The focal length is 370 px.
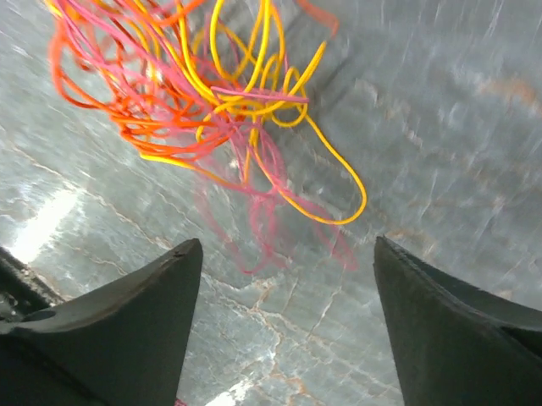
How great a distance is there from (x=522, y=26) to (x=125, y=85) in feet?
0.634

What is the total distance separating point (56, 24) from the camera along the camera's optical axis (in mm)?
194

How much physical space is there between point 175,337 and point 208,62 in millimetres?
132

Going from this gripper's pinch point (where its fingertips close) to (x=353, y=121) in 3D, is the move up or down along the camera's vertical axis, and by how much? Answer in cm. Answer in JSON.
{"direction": "up", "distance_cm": 5.8}

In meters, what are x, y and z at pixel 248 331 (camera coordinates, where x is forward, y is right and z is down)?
(0.230, -0.014, 0.081)

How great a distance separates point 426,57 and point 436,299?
0.127 metres

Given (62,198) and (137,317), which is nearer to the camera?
(137,317)

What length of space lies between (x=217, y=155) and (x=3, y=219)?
149 mm

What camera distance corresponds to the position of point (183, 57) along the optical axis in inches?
7.32

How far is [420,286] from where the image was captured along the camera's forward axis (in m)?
0.096

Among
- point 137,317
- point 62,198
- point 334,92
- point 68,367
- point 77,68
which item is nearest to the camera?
point 68,367

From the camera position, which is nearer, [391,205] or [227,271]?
[391,205]

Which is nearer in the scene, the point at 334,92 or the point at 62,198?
the point at 334,92

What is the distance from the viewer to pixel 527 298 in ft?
0.626

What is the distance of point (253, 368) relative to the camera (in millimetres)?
237

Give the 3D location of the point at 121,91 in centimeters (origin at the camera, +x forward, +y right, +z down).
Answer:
(19.8, -7.9, -5.9)

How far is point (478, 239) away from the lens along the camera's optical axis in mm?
187

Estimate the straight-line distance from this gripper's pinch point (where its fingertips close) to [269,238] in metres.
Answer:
0.059

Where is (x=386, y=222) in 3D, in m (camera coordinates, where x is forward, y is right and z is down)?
(0.193, 0.062, 0.011)

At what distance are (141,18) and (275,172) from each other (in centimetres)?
10.1

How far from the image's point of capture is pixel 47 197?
8.92 inches

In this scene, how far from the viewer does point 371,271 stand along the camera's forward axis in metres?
0.203

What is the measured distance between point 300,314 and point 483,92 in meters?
0.154

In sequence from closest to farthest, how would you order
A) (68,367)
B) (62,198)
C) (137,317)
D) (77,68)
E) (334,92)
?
(68,367)
(137,317)
(334,92)
(77,68)
(62,198)

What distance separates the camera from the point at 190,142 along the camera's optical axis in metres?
0.199

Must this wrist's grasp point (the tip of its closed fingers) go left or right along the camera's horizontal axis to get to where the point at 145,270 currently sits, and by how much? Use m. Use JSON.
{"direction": "left", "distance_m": 0.044}

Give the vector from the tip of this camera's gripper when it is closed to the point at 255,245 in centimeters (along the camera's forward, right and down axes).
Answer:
(6.2, -1.5, 0.7)
